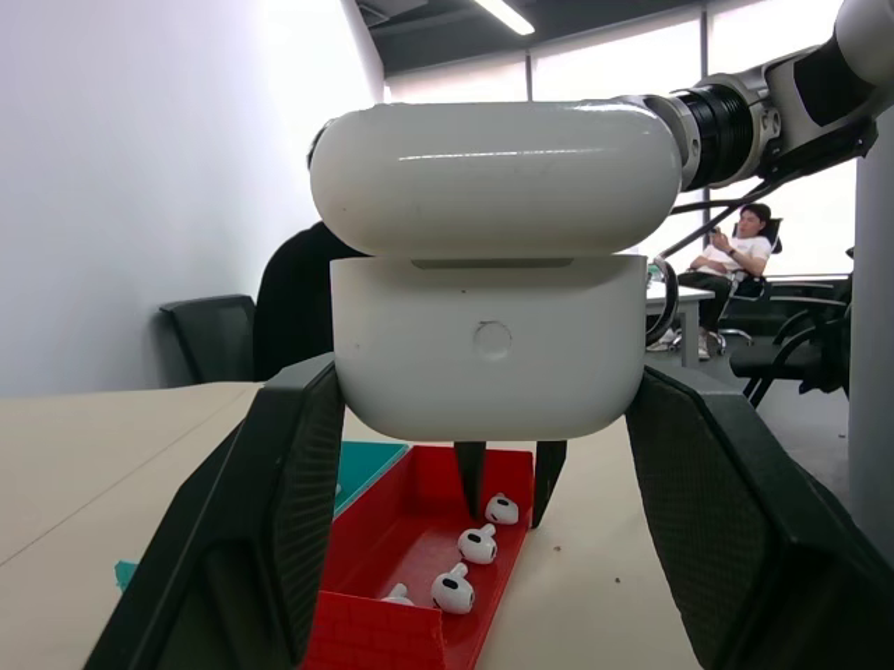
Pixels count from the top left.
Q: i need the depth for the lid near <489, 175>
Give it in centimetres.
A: 7.0
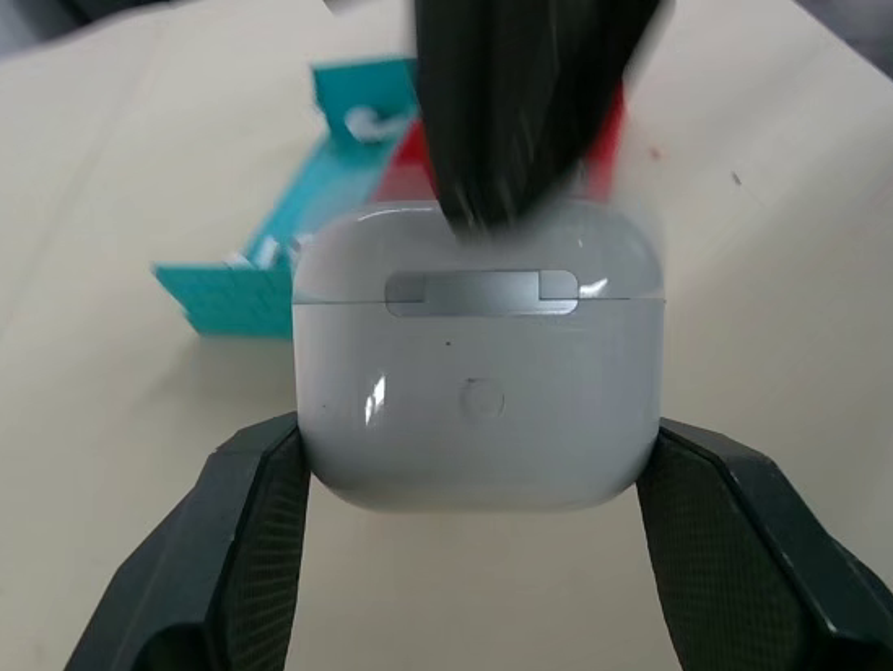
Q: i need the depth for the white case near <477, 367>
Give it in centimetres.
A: 8.6
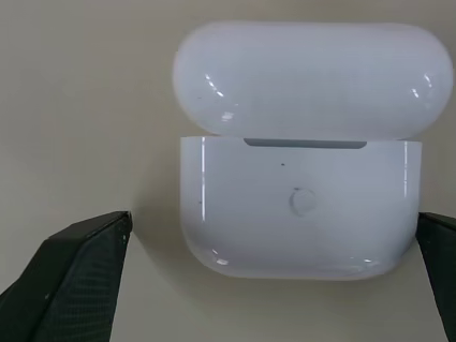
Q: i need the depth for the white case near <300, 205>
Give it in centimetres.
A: 8.5
